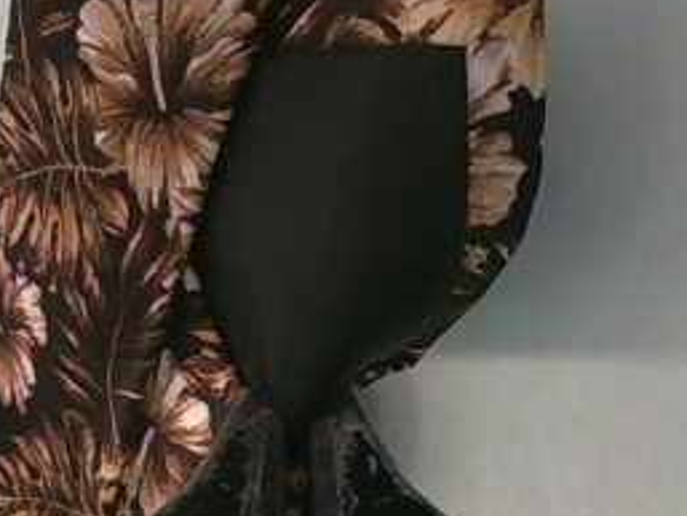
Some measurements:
Tell me if the spot at [100, 241] is beyond 20 cm from the camera. True or false?
Answer:
False
Depth estimate for the spot at [22, 340], please. Tell me briefly.
Answer:
The depth of the spot at [22, 340] is 15.6 cm.
What's the z-distance of the spot at [290, 191] from the camera? Use a full sentence.
Answer:
The distance from the camera to the spot at [290, 191] comes out to 13.2 cm.
Give me the depth of the spot at [597, 161]. Use a full sentence.
Answer:
From where the picture was taken, the spot at [597, 161] is about 14.0 cm away.
